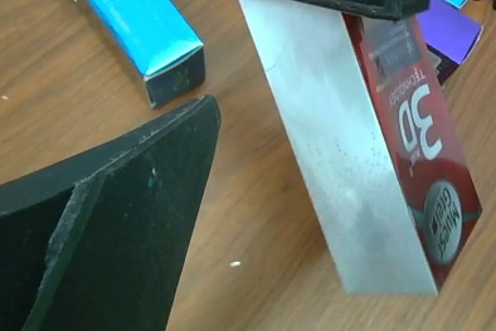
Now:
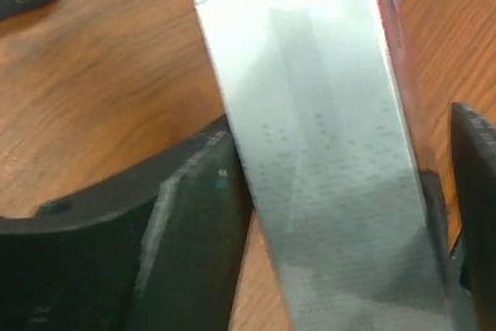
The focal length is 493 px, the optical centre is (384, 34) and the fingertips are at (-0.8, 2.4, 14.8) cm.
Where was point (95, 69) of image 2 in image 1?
[229, 133]
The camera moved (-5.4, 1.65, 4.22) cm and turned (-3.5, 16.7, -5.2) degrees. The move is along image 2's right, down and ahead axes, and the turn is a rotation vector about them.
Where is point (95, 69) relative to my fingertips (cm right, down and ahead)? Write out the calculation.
In image 1: (229, 133)
Lens distortion: small
Corrected for the turn = (229, 133) rotated by (3.5, -16.7, 5.2) degrees = (44, 91)
Shift in x = 44 - 95 = -51 px
Pixels from centre = 44 - 384 = -340 px
Depth = (focal length × move right - pixels from centre × move ahead) / shift = (493 × (-5.4) - (-340) × 4.22) / (-51) = (-2662.2 - (-1434.8)) / (-51) = -1227.4 / (-51) = 24.1 cm
Right of the camera ≈ -14.3 cm
Down from the camera ≈ 1.8 cm
From the fingertips = (right, down, depth) - fingertips = (-14.3, 1.8, 24.1) - (-0.8, 2.4, 14.8) = (-13.5, -0.6, 9.3) cm
Between the fingers? no
